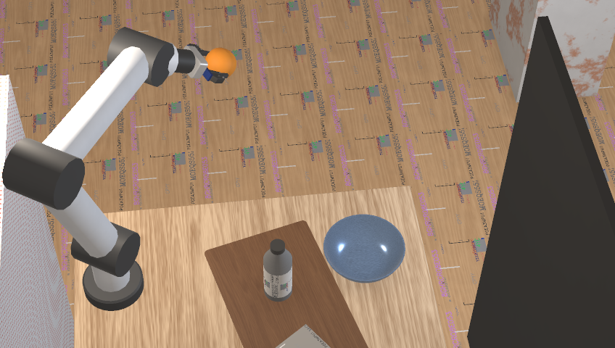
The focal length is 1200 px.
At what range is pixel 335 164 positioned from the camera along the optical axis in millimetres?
3619

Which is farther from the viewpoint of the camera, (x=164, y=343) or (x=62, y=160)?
(x=164, y=343)

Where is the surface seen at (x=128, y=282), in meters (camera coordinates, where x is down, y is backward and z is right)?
(0.223, -2.457, -0.367)

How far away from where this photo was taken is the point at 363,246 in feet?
8.395

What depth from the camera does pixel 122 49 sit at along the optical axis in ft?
7.836

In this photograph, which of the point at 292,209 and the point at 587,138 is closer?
the point at 587,138

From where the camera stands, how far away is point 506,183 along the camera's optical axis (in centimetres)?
267.4

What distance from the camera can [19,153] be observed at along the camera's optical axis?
1999mm

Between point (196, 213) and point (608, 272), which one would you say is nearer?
point (608, 272)

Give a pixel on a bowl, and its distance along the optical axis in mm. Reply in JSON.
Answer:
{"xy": [364, 248], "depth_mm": 2556}

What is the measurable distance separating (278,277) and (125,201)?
1225 millimetres

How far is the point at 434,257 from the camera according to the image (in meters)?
3.409

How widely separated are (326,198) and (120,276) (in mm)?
521

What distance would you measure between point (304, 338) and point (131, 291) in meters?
0.372

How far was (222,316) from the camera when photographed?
2.449 metres

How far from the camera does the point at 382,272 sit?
251.1 centimetres

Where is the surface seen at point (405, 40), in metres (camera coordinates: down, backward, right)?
(-0.440, -3.955, 0.325)

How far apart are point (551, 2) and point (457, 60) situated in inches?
20.07
